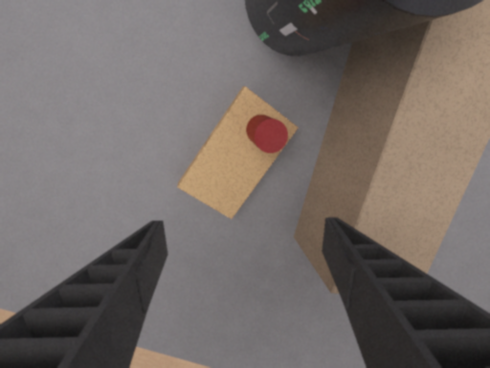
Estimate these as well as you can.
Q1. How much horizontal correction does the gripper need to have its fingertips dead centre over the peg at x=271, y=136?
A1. roughly 4.0cm

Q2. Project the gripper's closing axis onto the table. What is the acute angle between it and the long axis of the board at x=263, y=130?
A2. roughly 53°

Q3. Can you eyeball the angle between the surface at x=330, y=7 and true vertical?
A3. roughly 0°

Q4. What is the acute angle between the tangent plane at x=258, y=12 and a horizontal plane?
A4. roughly 90°

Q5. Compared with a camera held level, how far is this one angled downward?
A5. roughly 69°

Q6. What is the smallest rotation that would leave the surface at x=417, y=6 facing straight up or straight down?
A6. roughly 45°

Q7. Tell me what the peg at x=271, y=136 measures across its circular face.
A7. roughly 2.0cm

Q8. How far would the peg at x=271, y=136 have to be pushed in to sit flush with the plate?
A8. roughly 2.8cm

